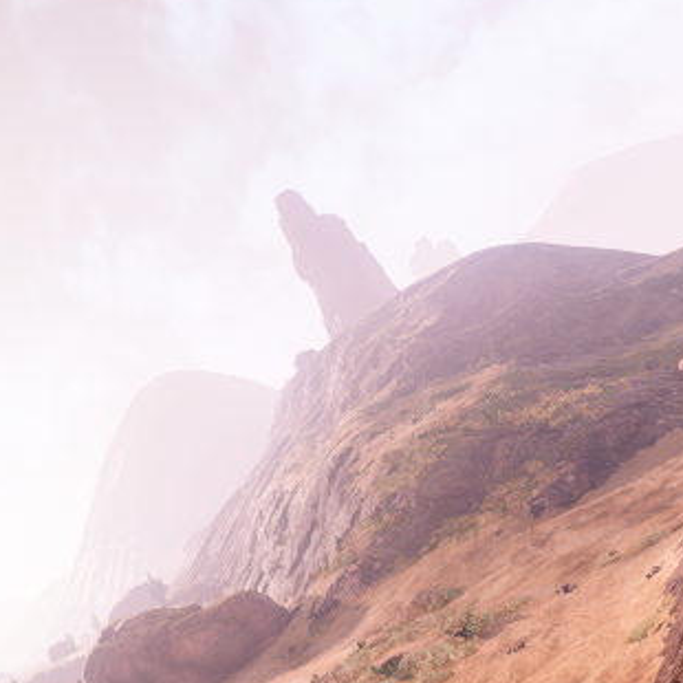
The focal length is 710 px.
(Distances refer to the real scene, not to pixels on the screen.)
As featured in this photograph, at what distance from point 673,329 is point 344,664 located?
141 ft

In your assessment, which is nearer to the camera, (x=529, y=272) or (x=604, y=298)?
(x=604, y=298)

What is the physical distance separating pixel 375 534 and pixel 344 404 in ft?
117

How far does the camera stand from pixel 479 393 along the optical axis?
5075 cm

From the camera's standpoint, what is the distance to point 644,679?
32.3 ft

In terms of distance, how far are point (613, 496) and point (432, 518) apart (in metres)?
8.75

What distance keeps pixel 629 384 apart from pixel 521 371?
1215 cm

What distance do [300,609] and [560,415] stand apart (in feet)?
56.6

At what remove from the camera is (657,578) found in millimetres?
14691

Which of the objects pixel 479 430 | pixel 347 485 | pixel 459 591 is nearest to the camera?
pixel 459 591

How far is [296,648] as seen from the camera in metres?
28.5

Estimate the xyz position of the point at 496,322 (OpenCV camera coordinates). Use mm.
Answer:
(13692, -1041, 68662)

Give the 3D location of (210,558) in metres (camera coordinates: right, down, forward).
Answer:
(-14.61, 24.26, 74.01)

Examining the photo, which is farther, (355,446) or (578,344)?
(578,344)

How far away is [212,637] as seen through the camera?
104 ft

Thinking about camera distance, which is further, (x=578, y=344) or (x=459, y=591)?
(x=578, y=344)

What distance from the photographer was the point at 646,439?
34858 millimetres

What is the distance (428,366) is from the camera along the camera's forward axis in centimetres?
6560

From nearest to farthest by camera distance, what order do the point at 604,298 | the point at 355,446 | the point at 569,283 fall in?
the point at 355,446, the point at 604,298, the point at 569,283

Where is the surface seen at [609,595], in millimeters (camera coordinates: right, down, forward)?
(5790, 5764, 16070)

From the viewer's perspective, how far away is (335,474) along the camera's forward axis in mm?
50970

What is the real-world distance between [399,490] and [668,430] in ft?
41.9

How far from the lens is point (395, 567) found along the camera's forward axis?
105 feet
